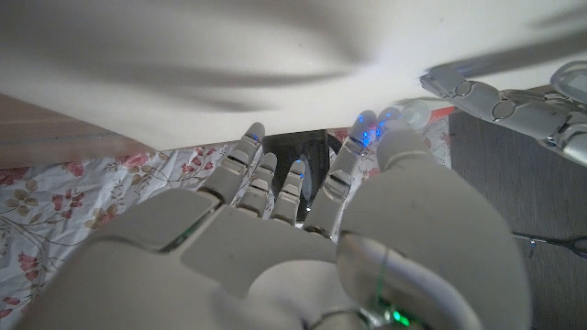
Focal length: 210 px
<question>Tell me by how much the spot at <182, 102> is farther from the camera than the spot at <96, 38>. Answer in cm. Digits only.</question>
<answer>7.3</answer>
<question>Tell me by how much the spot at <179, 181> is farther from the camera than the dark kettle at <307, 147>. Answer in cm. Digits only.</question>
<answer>10.3</answer>
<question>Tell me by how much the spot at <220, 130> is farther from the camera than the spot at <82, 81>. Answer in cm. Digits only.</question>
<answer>15.9</answer>
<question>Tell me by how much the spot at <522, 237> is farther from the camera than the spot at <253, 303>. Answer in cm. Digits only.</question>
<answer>152.5</answer>
